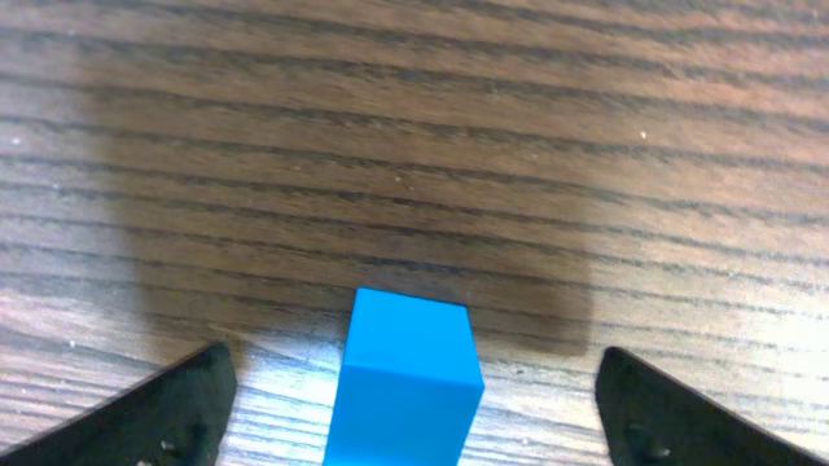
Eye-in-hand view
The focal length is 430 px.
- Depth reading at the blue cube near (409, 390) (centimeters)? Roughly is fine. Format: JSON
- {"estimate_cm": 8}
